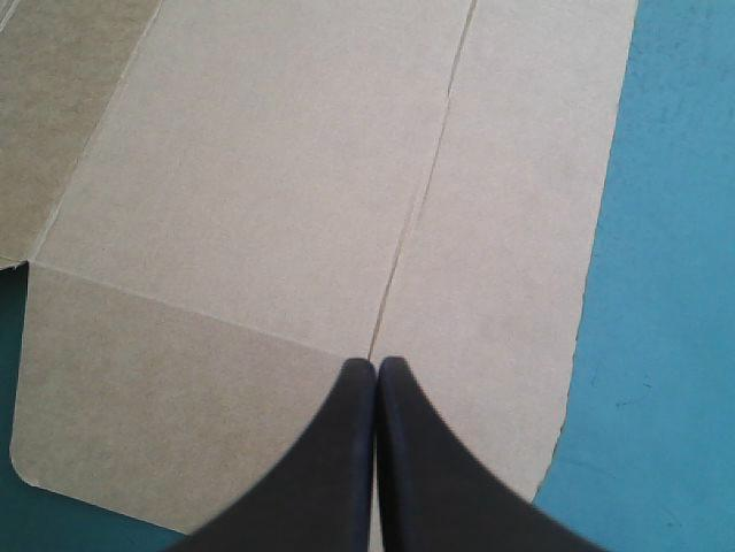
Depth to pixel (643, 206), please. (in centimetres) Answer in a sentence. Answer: Pixel (643, 206) has a depth from the camera of 32.5 cm.
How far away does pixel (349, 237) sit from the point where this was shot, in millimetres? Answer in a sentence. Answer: The distance from the camera to pixel (349, 237) is 312 mm.
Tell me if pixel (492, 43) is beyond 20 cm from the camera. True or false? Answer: True
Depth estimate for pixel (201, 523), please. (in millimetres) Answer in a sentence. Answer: Relative to the camera, pixel (201, 523) sits at a depth of 264 mm.
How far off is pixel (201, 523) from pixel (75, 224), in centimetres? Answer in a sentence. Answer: The distance of pixel (75, 224) from pixel (201, 523) is about 16.8 cm.
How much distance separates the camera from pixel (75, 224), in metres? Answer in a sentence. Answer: The camera is separated from pixel (75, 224) by 0.309 m.
